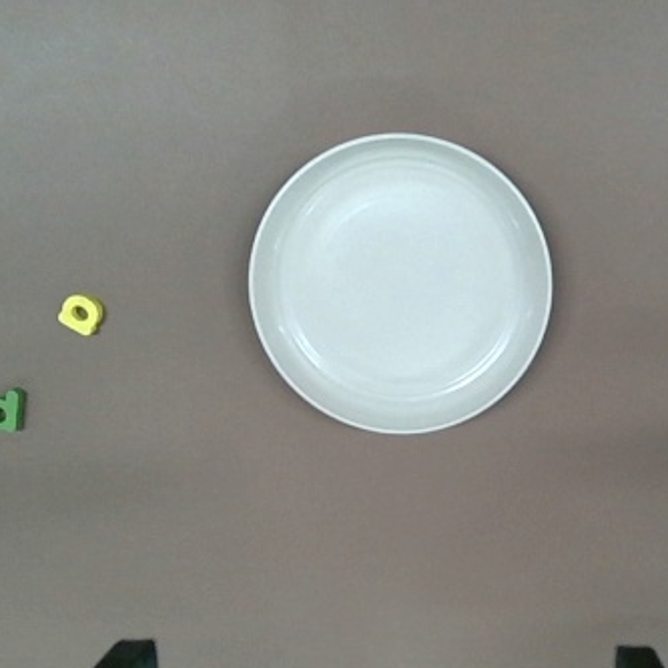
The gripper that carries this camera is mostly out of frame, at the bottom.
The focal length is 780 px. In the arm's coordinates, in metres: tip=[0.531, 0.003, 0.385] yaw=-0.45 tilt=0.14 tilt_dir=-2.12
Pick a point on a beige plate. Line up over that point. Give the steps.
Beige plate: at (400, 283)
Going straight down, the gripper lands at: (430, 324)
Gap right in the image: about -0.021 m
Gap up in the image: about 0.029 m
Image right, in the arm's axes = (cos(yaw), sin(yaw)) = (cos(-0.45), sin(-0.45)) = (0.900, -0.435)
Image up, in the arm's axes = (-sin(yaw), cos(yaw)) = (0.435, 0.900)
Move = gap right * image right + gap up * image up = -0.021 * (0.900, -0.435) + 0.029 * (0.435, 0.900) = (-0.006, 0.035) m
Target = tip + move = (0.531, 0.003) + (-0.006, 0.035) = (0.525, 0.038) m
Length of the move = sqrt((-0.006)^2 + 0.035^2) = 0.036 m
Lined up already (within 0.02 m)? 0.036 >= 0.02, so no
